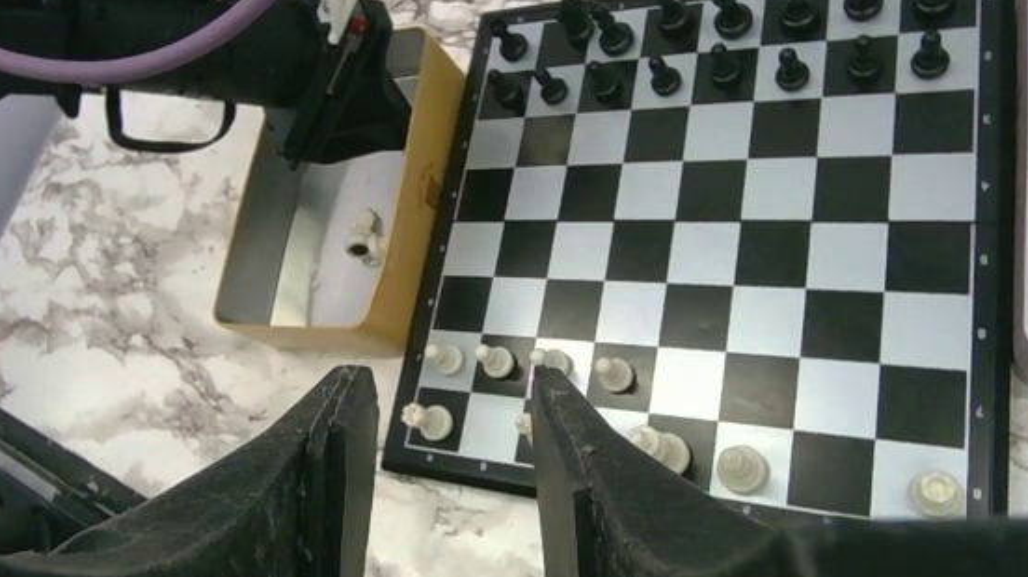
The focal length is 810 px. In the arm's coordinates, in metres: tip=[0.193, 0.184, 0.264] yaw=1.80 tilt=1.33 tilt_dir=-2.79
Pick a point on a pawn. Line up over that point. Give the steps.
Pawn: at (663, 73)
Going straight down, the gripper lands at: (722, 531)
Offset right in the image ≈ 0.005 m (measured parallel to the ground, though from here the point appears left of the landing spot)
Offset up in the image ≈ 0.222 m
Image right, in the arm's axes = (cos(yaw), sin(yaw)) = (cos(1.80), sin(1.80)) = (-0.227, 0.974)
Image up, in the arm's axes = (-sin(yaw), cos(yaw)) = (-0.974, -0.227)
Move = offset right × image right + offset up × image up = 0.005 × (-0.227, 0.974) + 0.222 × (-0.974, -0.227) = (-0.217, -0.046) m
Goal = tip + move = (0.193, 0.184) + (-0.217, -0.046) = (-0.024, 0.138) m
Length of the move = √((-0.217)² + (-0.046)²) = 0.222 m
Lined up before moving (within 0.02 m)? 0.222 ≥ 0.02, so no
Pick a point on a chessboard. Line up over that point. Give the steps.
Chessboard: at (723, 235)
Going straight down, the gripper lands at: (722, 531)
Offset right in the image ≈ 0.020 m
Offset up in the image ≈ 0.132 m
Image right, in the arm's axes = (cos(yaw), sin(yaw)) = (cos(1.80), sin(1.80)) = (-0.227, 0.974)
Image up, in the arm's axes = (-sin(yaw), cos(yaw)) = (-0.974, -0.227)
Move = offset right × image right + offset up × image up = 0.020 × (-0.227, 0.974) + 0.132 × (-0.974, -0.227) = (-0.133, -0.010) m
Goal = tip + move = (0.193, 0.184) + (-0.133, -0.010) = (0.060, 0.174) m
Length of the move = √((-0.133)² + (-0.010)²) = 0.133 m
Lined up before moving (within 0.02 m)? 0.133 ≥ 0.02, so no
